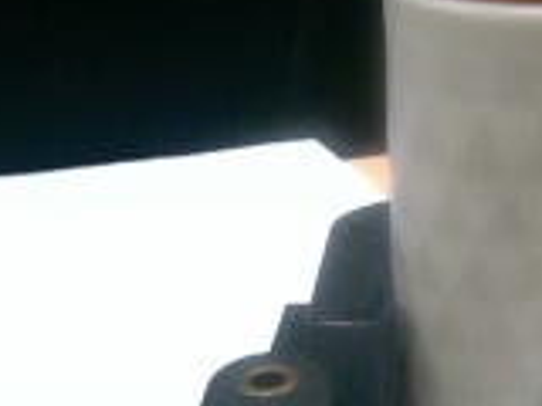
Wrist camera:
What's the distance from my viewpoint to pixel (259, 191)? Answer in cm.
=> 46.7 cm
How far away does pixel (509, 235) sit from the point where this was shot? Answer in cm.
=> 6.9 cm
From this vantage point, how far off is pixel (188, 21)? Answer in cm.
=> 107.3 cm
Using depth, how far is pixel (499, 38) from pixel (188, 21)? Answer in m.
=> 1.047 m
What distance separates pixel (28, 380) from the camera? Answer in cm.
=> 31.1 cm
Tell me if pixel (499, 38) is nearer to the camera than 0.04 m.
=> No
